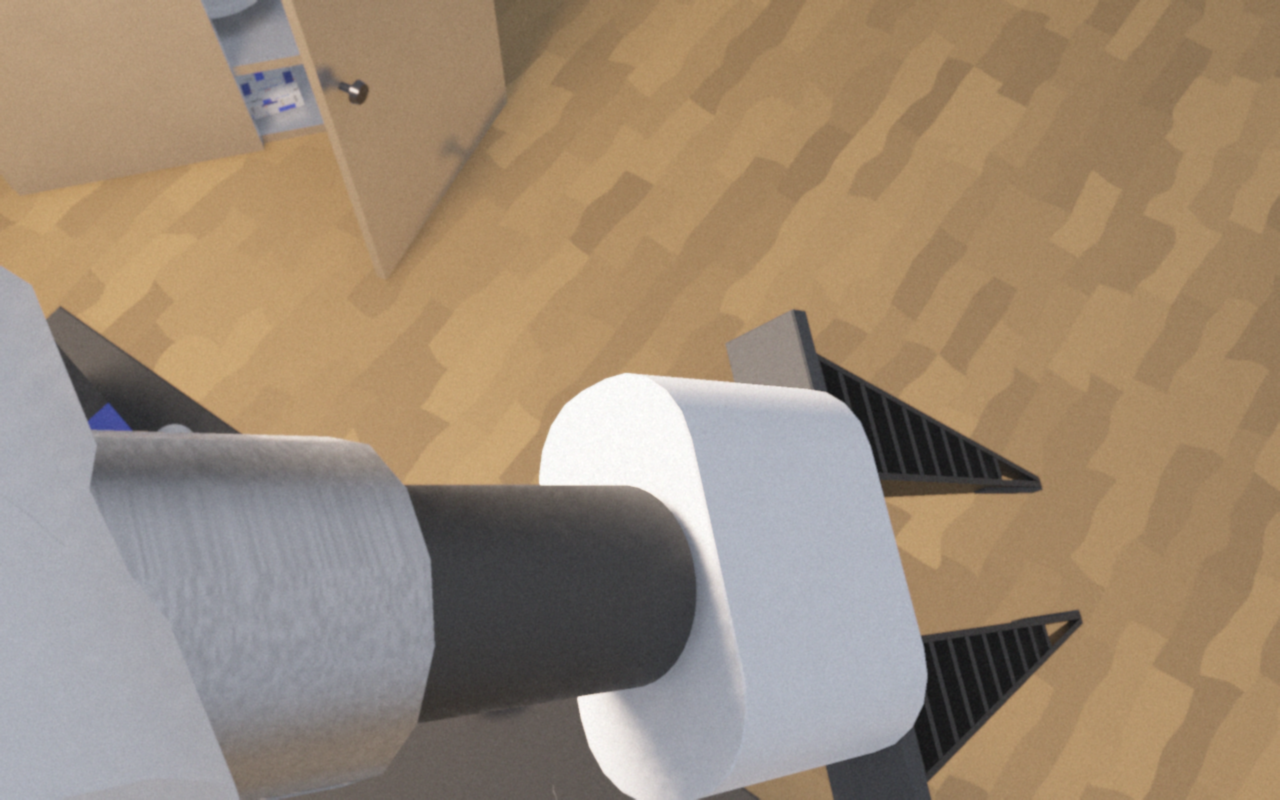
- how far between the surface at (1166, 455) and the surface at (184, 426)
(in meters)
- 1.242 m.
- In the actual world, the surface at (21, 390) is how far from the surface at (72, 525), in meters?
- 0.021 m.
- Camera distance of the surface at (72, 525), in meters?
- 0.146 m.
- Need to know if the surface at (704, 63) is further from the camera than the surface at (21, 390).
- Yes.
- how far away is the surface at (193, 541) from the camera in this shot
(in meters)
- 0.161 m.
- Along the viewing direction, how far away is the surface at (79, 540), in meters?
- 0.145 m.
